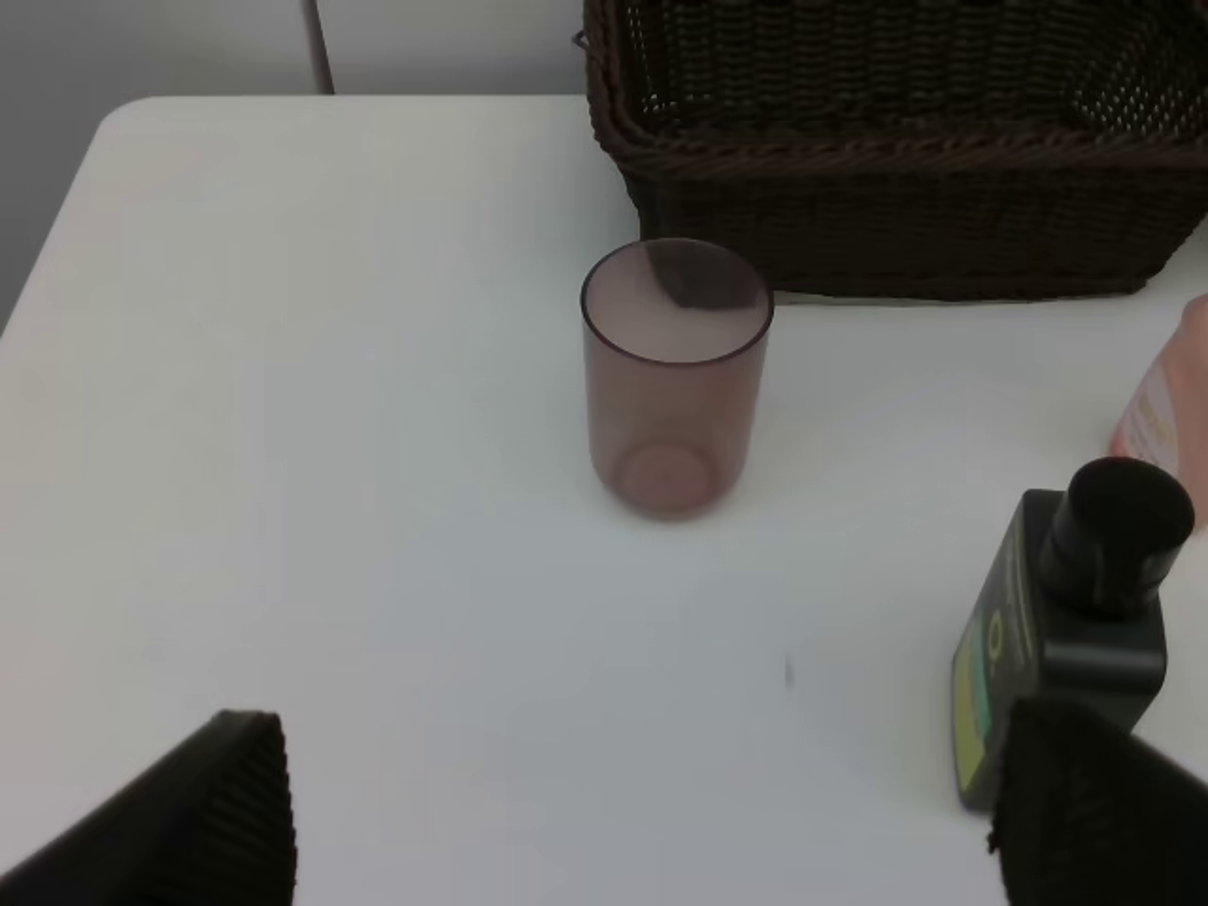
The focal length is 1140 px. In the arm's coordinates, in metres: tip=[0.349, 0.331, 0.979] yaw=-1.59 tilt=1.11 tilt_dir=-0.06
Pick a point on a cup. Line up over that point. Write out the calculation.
Cup: pixel (672, 376)
Going straight down, the gripper lands: below the picture
Error right in the picture ≈ 0.032 m
Error up in the picture ≈ 0.220 m
Picture right, in the arm's axes = (cos(yaw), sin(yaw)) = (cos(-1.59), sin(-1.59)) = (-0.019, -1.000)
Picture up, in the arm's axes = (-sin(yaw), cos(yaw)) = (1.000, -0.019)
Move = error right × picture right + error up × picture up = 0.032 × (-0.019, -1.000) + 0.220 × (1.000, -0.019) = (0.219, -0.036) m
Target = tip + move = (0.349, 0.331) + (0.219, -0.036) = (0.568, 0.295) m
Distance to move = √(0.219² + (-0.036)²) = 0.222 m
Lined up before moving (within 0.02 m)? 0.222 ≥ 0.02, so no
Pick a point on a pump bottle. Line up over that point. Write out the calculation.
Pump bottle: pixel (1074, 633)
Going straight down, the gripper lands: below the picture
Error right in the picture ≈ 0.133 m
Error up in the picture ≈ 0.107 m
Picture right, in the arm's axes = (cos(yaw), sin(yaw)) = (cos(-1.59), sin(-1.59)) = (-0.019, -1.000)
Picture up, in the arm's axes = (-sin(yaw), cos(yaw)) = (1.000, -0.019)
Move = error right × picture right + error up × picture up = 0.133 × (-0.019, -1.000) + 0.107 × (1.000, -0.019) = (0.104, -0.135) m
Target = tip + move = (0.349, 0.331) + (0.104, -0.135) = (0.453, 0.196) m
Distance to move = √(0.104² + (-0.135)²) = 0.170 m
Lined up before moving (within 0.02 m)? 0.170 ≥ 0.02, so no
